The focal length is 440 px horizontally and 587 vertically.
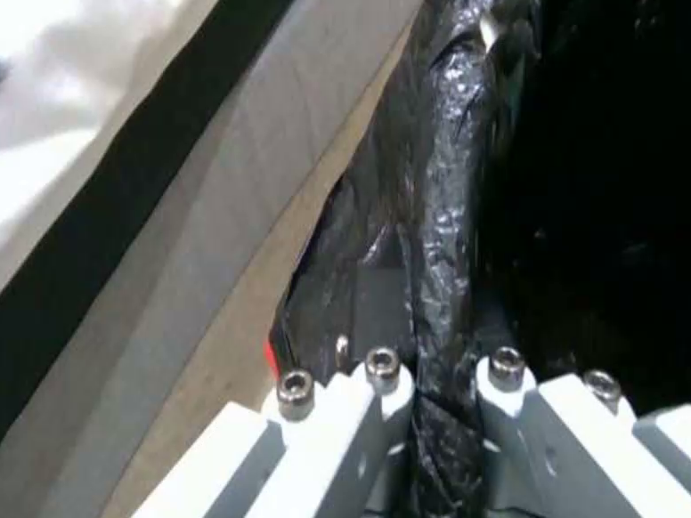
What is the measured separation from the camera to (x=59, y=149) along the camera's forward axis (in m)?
0.269

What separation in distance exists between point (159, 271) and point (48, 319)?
0.452ft

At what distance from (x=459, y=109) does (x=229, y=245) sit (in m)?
0.473

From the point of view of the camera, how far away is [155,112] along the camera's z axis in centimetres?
37.7

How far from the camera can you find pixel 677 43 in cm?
15.9

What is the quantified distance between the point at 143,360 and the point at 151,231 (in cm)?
10.9

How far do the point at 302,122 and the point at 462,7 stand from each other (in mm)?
501

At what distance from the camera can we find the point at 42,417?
15.14 inches

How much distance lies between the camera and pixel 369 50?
0.686 m

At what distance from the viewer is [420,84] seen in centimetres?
11.6

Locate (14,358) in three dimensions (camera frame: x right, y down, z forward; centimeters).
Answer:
(-22.8, 5.2, 31.3)

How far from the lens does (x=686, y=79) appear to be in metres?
0.166

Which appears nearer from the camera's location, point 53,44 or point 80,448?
point 53,44

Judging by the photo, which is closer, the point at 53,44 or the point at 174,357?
the point at 53,44

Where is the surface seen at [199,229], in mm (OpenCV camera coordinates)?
(-162, -25, 499)

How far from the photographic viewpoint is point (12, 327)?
306 millimetres

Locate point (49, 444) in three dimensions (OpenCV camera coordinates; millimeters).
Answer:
(-260, 123, 397)

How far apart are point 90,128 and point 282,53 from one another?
286 mm

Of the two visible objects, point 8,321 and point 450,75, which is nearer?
point 450,75

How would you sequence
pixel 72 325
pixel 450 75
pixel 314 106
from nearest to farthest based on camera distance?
pixel 450 75, pixel 72 325, pixel 314 106

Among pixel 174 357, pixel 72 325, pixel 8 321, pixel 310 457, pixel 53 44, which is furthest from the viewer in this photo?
pixel 174 357

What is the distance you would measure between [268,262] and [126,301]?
0.633 ft

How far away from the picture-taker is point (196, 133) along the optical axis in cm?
43.8
